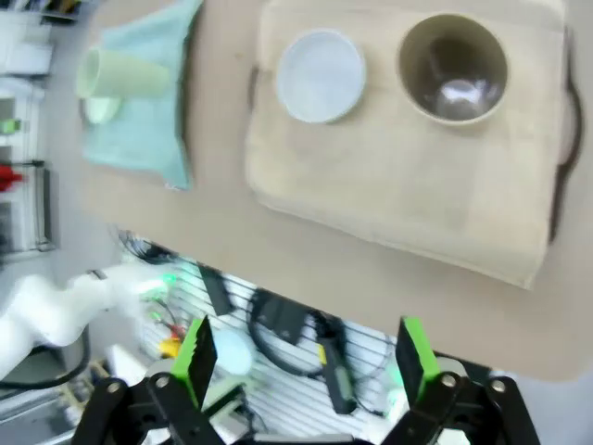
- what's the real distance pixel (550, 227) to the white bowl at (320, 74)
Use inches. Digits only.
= 12.9
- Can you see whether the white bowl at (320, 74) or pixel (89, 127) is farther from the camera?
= pixel (89, 127)
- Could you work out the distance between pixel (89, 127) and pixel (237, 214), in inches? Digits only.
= 21.1
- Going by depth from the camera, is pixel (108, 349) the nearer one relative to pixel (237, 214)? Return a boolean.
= false
